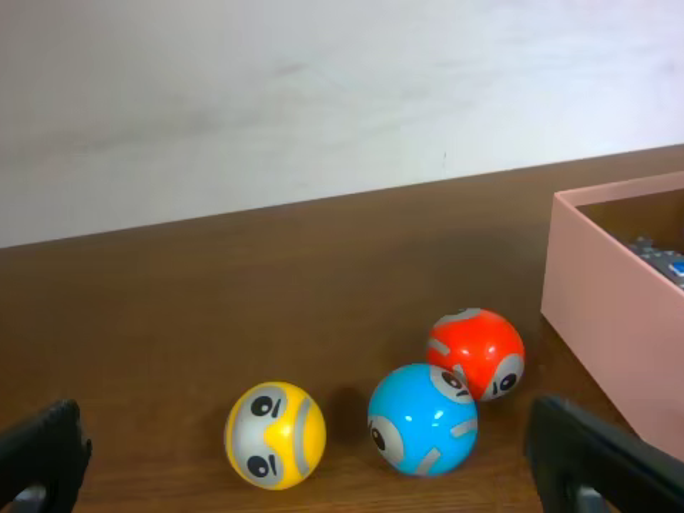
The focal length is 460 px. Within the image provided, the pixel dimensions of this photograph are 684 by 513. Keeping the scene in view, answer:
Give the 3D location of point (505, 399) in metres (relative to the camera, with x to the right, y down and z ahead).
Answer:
(0.104, 0.092, 0.303)

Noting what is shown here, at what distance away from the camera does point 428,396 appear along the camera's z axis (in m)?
0.240

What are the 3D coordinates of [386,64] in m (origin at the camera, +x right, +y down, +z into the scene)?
(0.052, -0.227, 0.551)

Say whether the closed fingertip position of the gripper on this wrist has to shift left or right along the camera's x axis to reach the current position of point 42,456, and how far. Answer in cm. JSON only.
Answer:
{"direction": "left", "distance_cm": 4.5}

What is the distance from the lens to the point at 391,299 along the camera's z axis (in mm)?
411

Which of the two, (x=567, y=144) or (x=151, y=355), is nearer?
(x=151, y=355)

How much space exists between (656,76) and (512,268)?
350mm

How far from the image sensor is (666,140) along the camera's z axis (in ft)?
2.027

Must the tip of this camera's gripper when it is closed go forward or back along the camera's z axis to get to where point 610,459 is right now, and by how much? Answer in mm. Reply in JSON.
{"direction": "back", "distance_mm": 22}

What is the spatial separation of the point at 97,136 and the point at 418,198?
16.48 inches

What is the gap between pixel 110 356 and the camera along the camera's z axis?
390 mm

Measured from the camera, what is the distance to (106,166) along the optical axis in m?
0.597

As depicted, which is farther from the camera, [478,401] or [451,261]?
[451,261]

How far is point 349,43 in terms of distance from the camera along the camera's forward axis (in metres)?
0.537

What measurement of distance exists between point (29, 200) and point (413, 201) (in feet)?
1.728

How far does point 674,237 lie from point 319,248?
310 millimetres

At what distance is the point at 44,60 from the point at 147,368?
412 millimetres

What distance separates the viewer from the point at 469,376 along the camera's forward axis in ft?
0.904

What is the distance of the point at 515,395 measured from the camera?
1.002 feet

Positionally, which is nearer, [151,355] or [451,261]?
[151,355]

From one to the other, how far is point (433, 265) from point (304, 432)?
24.6 centimetres

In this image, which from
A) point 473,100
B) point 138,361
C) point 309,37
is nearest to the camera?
point 138,361

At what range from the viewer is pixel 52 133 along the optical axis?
57.0cm

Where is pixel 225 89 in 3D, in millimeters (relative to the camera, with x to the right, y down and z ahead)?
(-142, -204, 555)

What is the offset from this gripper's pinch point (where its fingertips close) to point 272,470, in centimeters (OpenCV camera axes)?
(-2.9, 8.0, 14.7)

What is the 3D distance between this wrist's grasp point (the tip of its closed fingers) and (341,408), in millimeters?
227

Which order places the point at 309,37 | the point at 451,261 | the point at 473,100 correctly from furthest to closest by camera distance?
the point at 473,100
the point at 309,37
the point at 451,261
